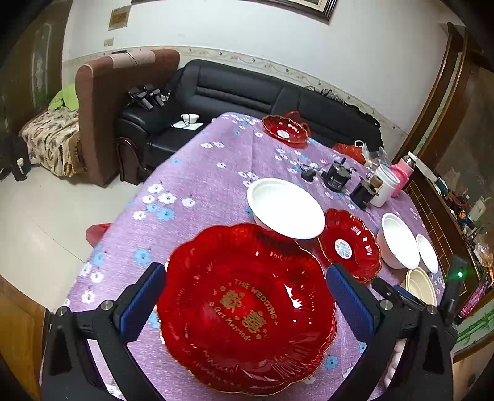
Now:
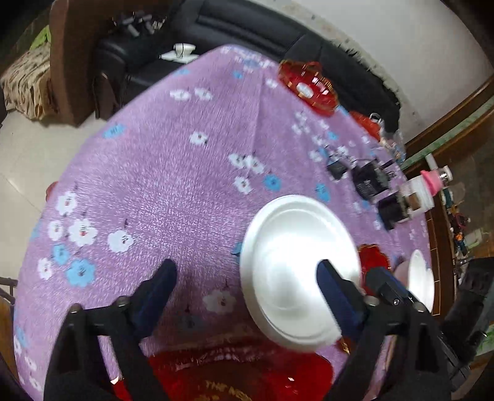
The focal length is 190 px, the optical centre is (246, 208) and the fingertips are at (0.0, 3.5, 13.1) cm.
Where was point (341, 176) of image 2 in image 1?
[312, 179]
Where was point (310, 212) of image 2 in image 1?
[281, 185]
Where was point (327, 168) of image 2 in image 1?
[301, 175]
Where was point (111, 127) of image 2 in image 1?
[174, 160]
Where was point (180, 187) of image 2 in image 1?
[216, 183]
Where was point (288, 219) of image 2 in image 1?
[271, 189]
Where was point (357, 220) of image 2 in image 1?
[330, 201]
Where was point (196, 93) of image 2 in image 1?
[215, 144]
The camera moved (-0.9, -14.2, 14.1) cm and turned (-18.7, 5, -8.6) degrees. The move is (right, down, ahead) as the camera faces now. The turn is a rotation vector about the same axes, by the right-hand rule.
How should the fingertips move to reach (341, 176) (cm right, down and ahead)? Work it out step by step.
Same point in image 1: (312, 179)
Lens distortion: significant, but it mostly cancels in the depth
Corrected for the turn = (312, 179) rotated by (18.7, -5, 8.6) degrees = (308, 122)
Disparity in y = 122 - 176 = -54 px
Pixels from centre = 122 - 208 = -86 px
Depth = (focal length · move down - pixels from centre · move ahead) / disparity = (190 · (-14.2) - (-86) · 14.1) / (-54) = (-2698 - (-1212.6)) / (-54) = -1485.4 / (-54) = 27.5 cm
Right of the camera ≈ 15.1 cm
Down from the camera ≈ -5.1 cm
From the fingertips = (right, down, depth) - fingertips = (15.1, -5.1, 27.5) - (0.0, 3.5, 13.1) = (15.1, -8.6, 14.4) cm
Would closing now pinch that exact spot? no
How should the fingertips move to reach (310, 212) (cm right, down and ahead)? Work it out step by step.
Same point in image 1: (281, 185)
Lens distortion: small
Corrected for the turn = (281, 185) rotated by (18.7, -5, 8.6) degrees = (275, 123)
Disparity in y = 123 - 212 = -89 px
Pixels from centre = 123 - 208 = -85 px
Depth = (focal length · move down - pixels from centre · move ahead) / disparity = (190 · (-14.2) - (-85) · 14.1) / (-89) = (-2698 - (-1198.5)) / (-89) = -1499.5 / (-89) = 16.8 cm
Right of the camera ≈ 5.9 cm
Down from the camera ≈ 0.4 cm
From the fingertips = (right, down, depth) - fingertips = (5.9, 0.4, 16.8) - (0.0, 3.5, 13.1) = (5.9, -3.1, 3.7) cm
Would closing now pinch that exact spot? no
